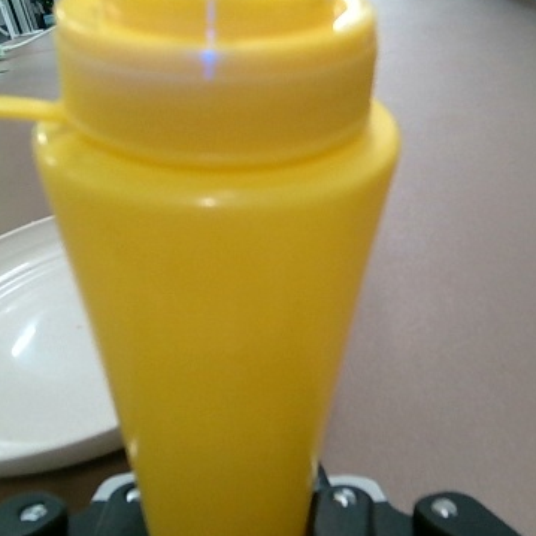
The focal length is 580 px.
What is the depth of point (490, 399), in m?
0.201
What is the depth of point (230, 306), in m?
0.063
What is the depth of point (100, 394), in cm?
22.6
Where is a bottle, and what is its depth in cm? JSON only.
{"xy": [217, 166], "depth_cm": 5.9}
